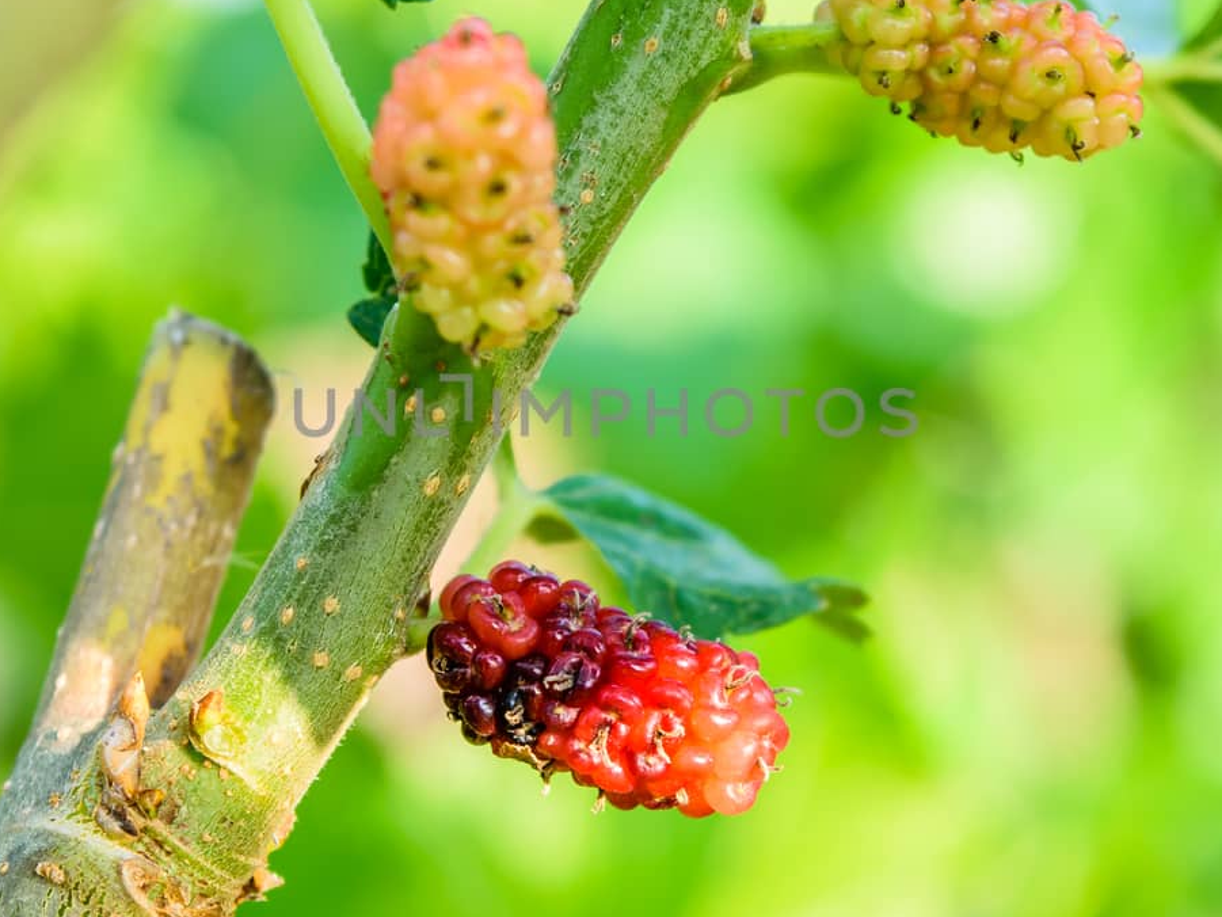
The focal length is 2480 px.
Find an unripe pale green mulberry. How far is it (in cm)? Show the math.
Pixel: (471, 189)
Endpoints: (455, 29), (493, 349)
Apparent span = sqrt((493 - 455)^2 + (349 - 29)^2) = 322 px
Actual span: about 1.9 cm
Distance from the camera = focal length * actual span / apparent span = 2480 * 1.9 / 322 = 14.6 cm
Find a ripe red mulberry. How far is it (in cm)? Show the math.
Pixel: (606, 692)
Endpoints: (437, 627), (771, 767)
Apparent span = sqrt((771 - 437)^2 + (767 - 627)^2) = 362 px
Actual span: about 2.4 cm
Distance from the camera = focal length * actual span / apparent span = 2480 * 2.4 / 362 = 16.4 cm
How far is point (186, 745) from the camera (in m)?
0.158
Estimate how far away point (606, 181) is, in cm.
15.8
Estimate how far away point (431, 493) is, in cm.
15.7
